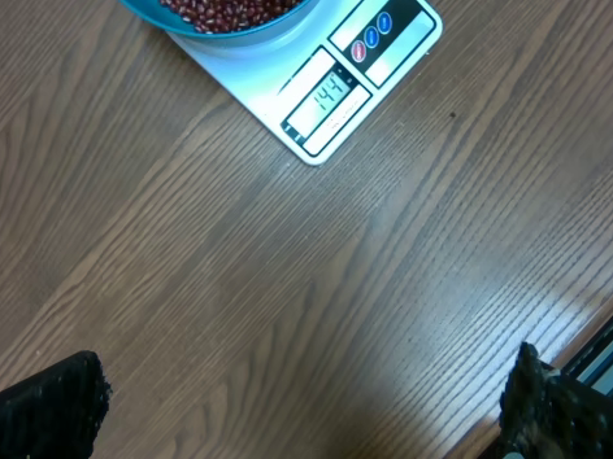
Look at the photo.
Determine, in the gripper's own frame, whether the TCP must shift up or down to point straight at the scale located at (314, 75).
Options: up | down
up
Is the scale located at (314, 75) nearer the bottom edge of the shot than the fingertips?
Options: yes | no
no
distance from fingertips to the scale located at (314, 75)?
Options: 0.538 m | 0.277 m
0.277 m
